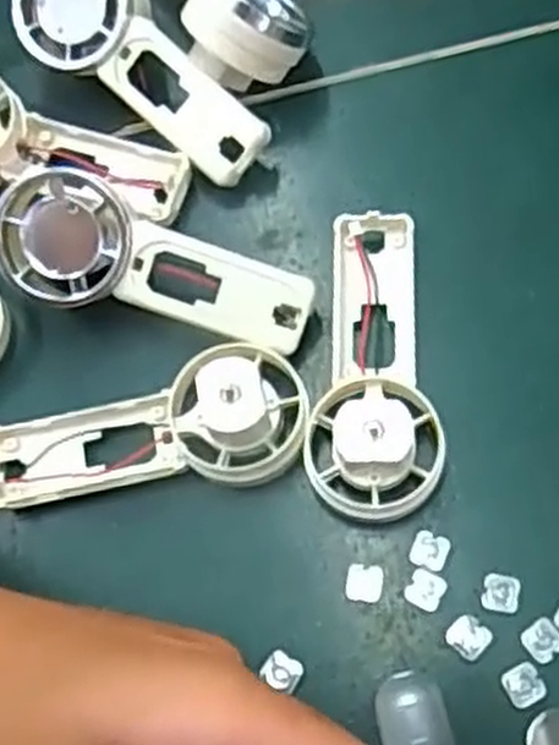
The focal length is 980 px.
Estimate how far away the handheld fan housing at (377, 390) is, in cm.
28.5
